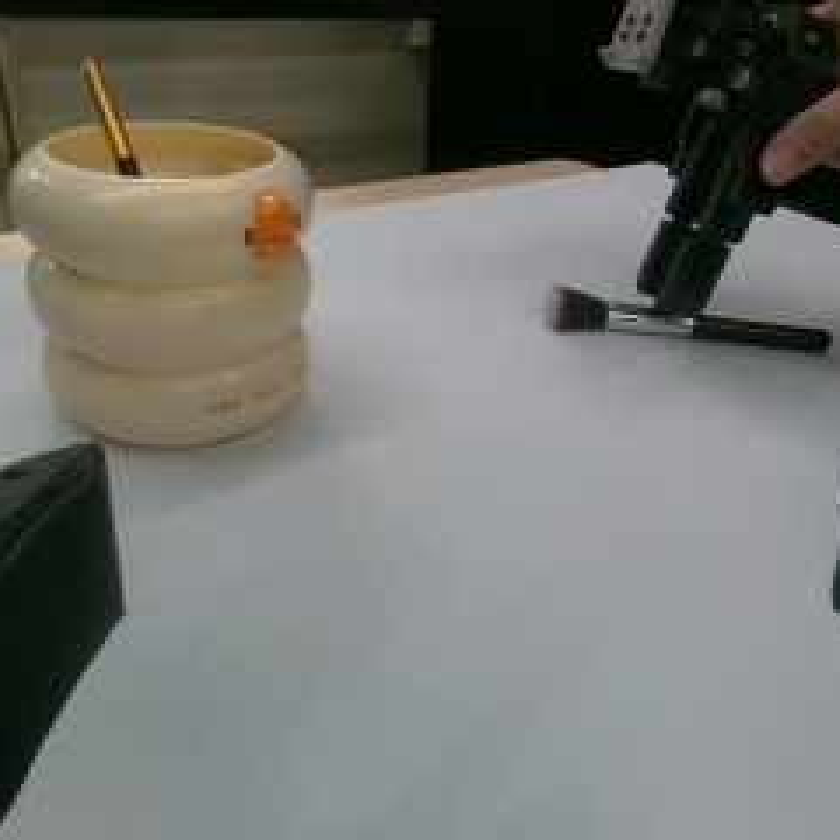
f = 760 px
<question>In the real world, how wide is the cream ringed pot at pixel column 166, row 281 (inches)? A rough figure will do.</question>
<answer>That'd be about 4 inches.</answer>
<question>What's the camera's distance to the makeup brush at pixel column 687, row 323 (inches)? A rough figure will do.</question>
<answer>I'd estimate 15 inches.</answer>
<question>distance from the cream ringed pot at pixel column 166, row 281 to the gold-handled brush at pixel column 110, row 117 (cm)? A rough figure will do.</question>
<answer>It comes to 9 centimetres.</answer>
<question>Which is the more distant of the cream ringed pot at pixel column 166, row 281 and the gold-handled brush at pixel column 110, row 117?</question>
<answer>The gold-handled brush, it's more distant.</answer>
